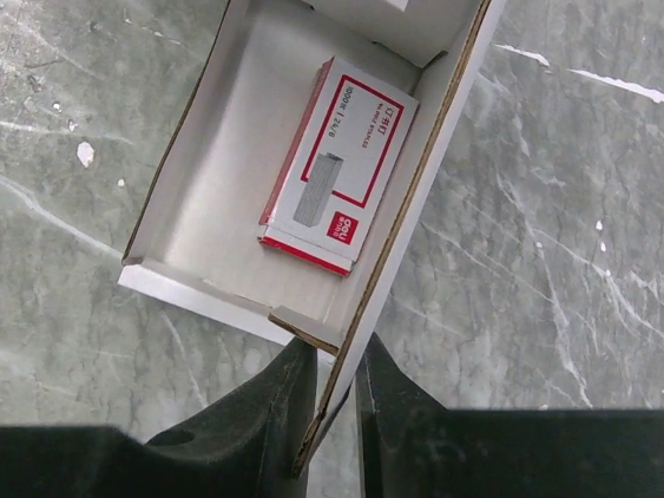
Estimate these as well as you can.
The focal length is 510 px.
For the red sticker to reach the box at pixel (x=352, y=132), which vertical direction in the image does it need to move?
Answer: up
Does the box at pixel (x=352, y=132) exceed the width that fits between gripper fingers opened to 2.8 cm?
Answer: yes
